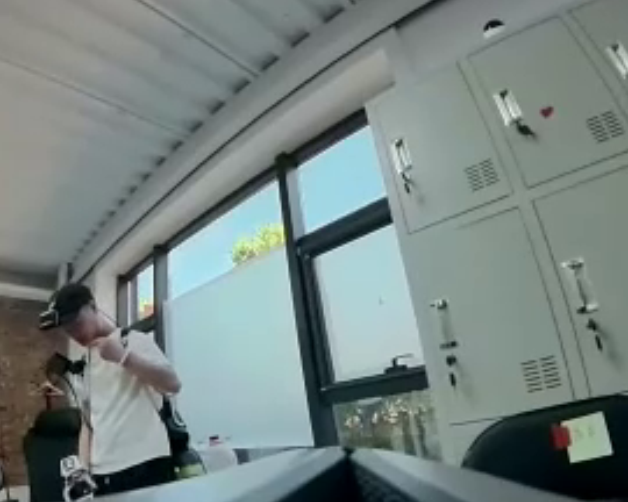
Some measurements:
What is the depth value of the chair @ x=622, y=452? 40 centimeters
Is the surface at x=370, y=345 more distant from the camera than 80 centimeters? Yes
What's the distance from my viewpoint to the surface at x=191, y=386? 251 centimeters
